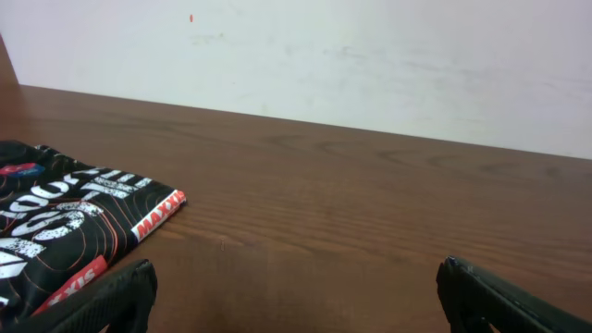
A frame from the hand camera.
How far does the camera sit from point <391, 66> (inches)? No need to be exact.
About 22 inches
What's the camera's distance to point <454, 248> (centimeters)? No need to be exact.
About 35 centimeters
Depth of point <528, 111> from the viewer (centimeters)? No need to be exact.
About 58 centimeters
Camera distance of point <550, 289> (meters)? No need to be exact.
About 0.32 meters
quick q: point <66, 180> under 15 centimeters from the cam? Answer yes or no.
No
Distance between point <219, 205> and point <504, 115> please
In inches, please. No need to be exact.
About 23 inches
